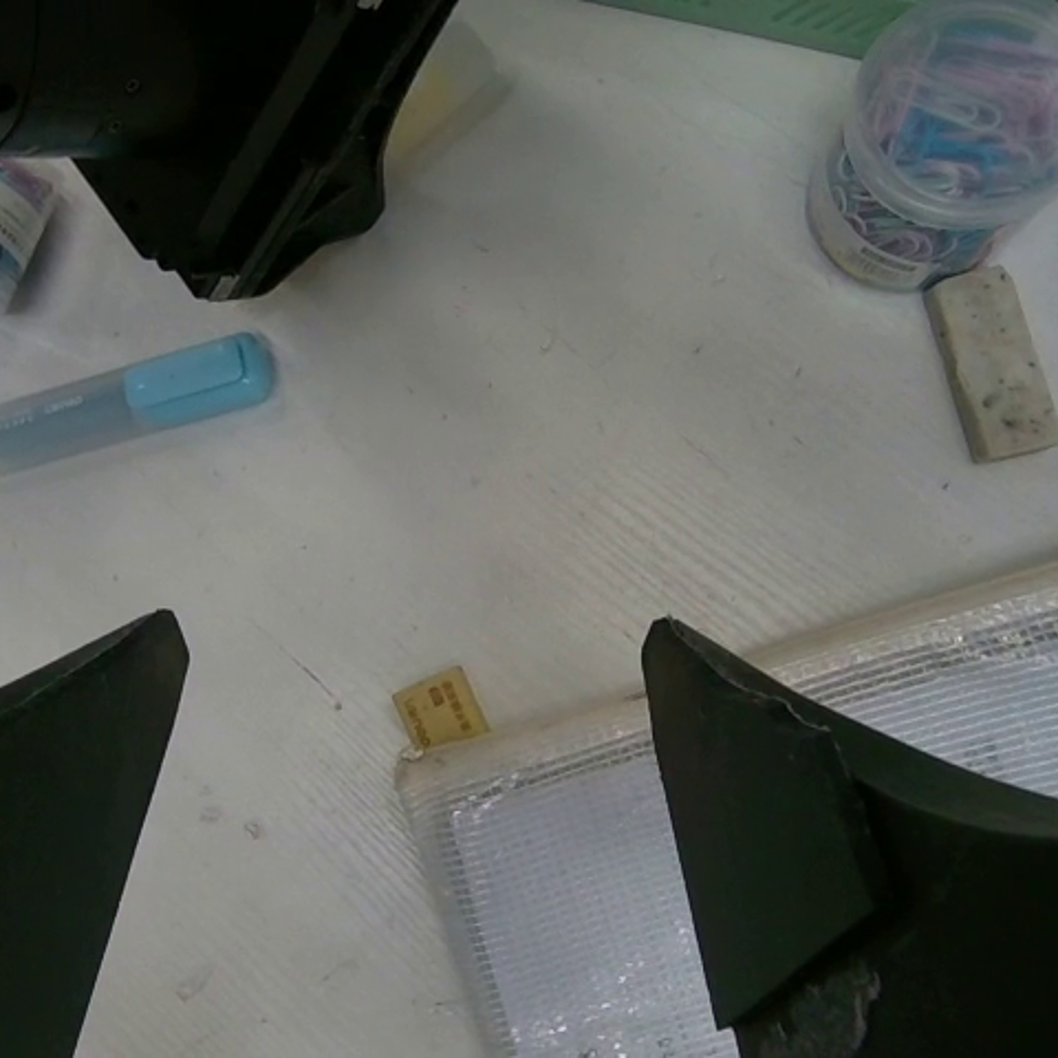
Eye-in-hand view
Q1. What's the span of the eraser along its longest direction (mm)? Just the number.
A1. 53

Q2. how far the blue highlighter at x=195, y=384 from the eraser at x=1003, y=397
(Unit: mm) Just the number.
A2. 243

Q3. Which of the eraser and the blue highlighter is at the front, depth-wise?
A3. eraser

